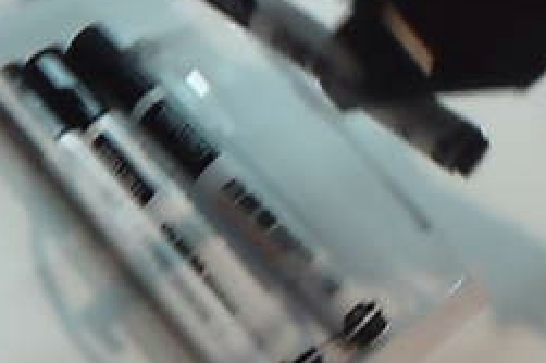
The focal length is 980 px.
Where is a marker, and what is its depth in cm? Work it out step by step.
Position in the image: (109, 72)
Edges: (75, 37), (371, 340)
Apparent span = √((371 − 75)² + (340 − 37)²) = 424 px
Physical span ≈ 14.4 cm
Distance = focal length × physical span ÷ apparent span = 980 × 14.4 ÷ 424 = 33.3 cm
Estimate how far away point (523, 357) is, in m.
0.36
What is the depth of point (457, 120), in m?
0.29
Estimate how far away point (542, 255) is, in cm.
39.3
